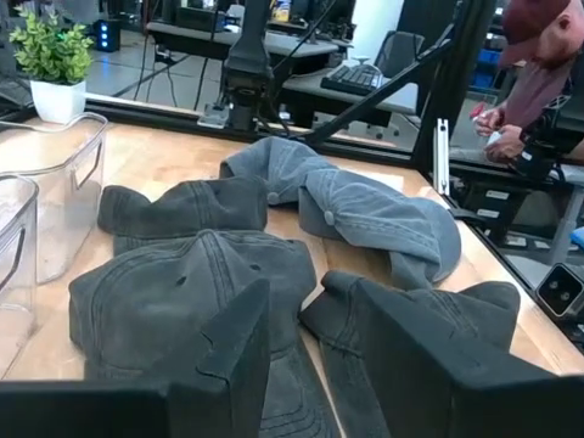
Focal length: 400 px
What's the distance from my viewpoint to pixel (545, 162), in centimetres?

About 83.1 cm from the camera.

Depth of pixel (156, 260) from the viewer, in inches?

Approximately 9.7 in.

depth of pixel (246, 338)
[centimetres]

About 7.1 cm.

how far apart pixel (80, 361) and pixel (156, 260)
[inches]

Looks like 3.8 in.

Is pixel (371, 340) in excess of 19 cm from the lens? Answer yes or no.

no

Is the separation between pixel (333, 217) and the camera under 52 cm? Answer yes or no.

yes

